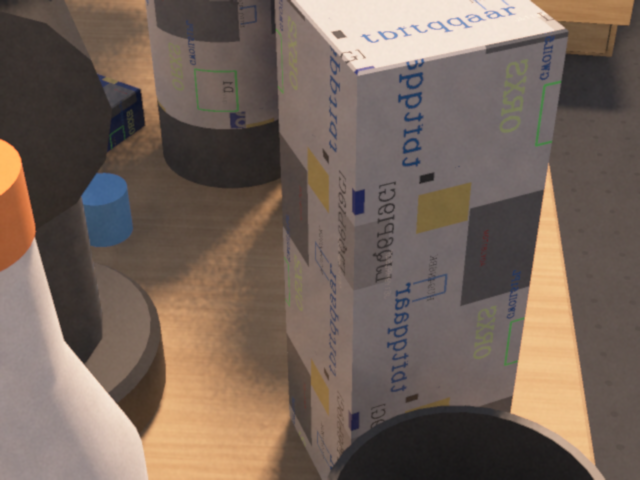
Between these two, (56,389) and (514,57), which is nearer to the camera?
(56,389)

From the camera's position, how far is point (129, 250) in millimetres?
565

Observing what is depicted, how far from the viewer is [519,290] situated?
375 mm

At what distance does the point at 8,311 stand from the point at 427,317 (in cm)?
17.5

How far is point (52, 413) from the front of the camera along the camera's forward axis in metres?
0.243

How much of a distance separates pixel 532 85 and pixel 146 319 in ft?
0.724

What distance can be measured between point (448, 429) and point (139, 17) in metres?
0.521

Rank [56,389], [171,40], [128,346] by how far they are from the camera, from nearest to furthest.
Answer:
1. [56,389]
2. [128,346]
3. [171,40]

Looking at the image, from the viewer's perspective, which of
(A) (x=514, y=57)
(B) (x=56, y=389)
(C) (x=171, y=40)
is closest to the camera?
(B) (x=56, y=389)

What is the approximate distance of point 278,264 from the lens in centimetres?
55.5

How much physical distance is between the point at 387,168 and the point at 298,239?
0.258 ft

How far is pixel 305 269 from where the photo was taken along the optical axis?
390 mm

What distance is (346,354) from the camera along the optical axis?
0.368 meters

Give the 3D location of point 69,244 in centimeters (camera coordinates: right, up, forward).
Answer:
(-9.8, -0.2, 41.5)

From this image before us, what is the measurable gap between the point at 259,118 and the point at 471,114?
0.913ft

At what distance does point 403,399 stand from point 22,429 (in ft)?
0.581

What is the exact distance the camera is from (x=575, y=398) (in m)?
0.479

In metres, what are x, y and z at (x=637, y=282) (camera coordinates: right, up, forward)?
(0.439, -0.059, 1.469)

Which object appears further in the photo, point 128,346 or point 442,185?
point 128,346

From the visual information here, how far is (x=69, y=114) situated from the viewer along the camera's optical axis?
1.164 feet

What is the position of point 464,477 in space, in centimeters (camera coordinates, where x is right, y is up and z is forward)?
(4.9, -8.0, 35.9)

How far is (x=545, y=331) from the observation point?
51.4 centimetres

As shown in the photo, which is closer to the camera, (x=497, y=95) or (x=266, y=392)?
(x=497, y=95)
